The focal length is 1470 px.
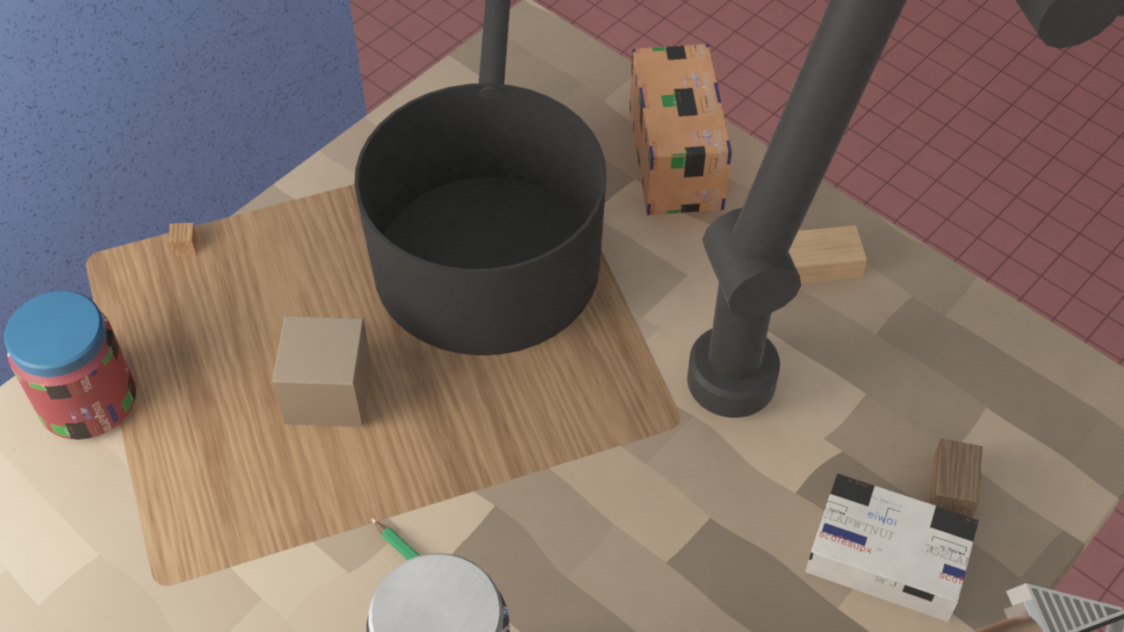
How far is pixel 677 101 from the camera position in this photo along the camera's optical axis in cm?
126.3

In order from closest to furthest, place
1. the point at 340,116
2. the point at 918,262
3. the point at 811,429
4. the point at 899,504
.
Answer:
the point at 899,504, the point at 811,429, the point at 918,262, the point at 340,116

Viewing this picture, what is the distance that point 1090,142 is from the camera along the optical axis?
236.2cm

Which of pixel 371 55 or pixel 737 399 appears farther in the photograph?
pixel 371 55

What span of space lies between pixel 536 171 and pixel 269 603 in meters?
0.444

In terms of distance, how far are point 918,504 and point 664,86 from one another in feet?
1.402

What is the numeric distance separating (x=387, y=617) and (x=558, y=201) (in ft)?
1.630

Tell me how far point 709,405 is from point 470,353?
0.199m

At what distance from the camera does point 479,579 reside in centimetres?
91.2

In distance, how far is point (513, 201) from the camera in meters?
1.290

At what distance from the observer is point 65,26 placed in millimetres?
1426

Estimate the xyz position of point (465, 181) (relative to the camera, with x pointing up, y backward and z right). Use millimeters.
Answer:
(120, -1304, -86)

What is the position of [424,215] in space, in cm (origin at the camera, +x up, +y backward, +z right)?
(8.8, -128.1, -12.0)

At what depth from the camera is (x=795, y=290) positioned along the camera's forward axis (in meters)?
1.046

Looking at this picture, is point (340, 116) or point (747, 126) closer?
point (340, 116)

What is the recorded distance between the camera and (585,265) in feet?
3.846

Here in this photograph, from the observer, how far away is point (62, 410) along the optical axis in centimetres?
111.0

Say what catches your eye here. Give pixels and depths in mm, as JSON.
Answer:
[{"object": "box", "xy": [893, 547], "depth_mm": 1058}]
